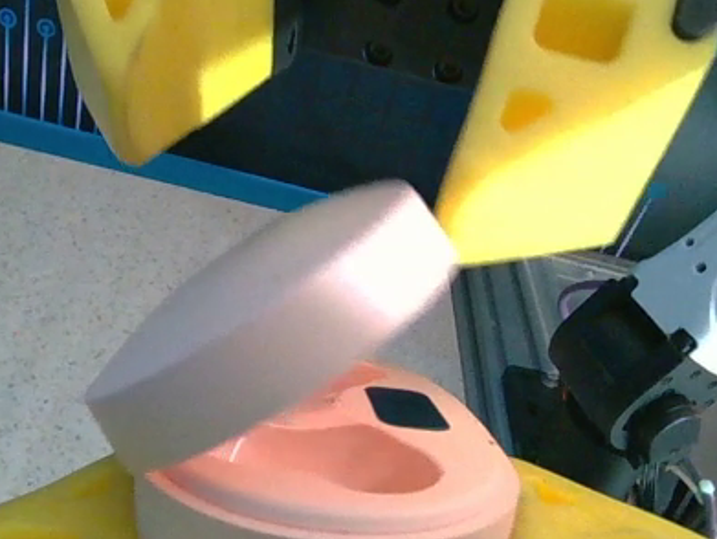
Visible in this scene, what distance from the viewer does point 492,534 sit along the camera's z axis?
0.065 m

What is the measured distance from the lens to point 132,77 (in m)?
0.085

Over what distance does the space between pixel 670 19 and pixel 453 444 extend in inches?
2.14

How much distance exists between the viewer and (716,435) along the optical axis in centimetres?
59.1

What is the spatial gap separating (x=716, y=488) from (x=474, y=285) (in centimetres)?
24.1

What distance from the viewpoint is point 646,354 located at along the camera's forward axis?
1.301 feet

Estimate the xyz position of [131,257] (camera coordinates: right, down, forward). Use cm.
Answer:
(-18.0, -1.0, 55.3)

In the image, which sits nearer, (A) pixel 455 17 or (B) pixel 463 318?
(A) pixel 455 17

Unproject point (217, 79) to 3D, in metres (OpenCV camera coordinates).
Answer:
(-0.023, -0.031, 0.113)

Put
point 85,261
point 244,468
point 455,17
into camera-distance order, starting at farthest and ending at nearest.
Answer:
1. point 85,261
2. point 455,17
3. point 244,468

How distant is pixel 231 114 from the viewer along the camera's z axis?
2.222 feet

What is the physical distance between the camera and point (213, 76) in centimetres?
11.1

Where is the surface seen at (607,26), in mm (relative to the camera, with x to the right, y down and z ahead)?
(30, -29, 86)

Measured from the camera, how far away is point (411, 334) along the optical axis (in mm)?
574

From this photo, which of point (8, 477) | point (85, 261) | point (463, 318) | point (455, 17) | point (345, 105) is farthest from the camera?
point (345, 105)

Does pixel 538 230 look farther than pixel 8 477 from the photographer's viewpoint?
No

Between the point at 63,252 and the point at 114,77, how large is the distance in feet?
1.616

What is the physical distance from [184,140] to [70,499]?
2.146 feet

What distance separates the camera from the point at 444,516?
0.204 feet

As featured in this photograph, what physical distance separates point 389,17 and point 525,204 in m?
0.079

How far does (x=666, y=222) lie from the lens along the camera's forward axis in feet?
2.417

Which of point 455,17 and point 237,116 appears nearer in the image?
point 455,17

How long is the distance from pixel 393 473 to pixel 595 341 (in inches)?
14.58
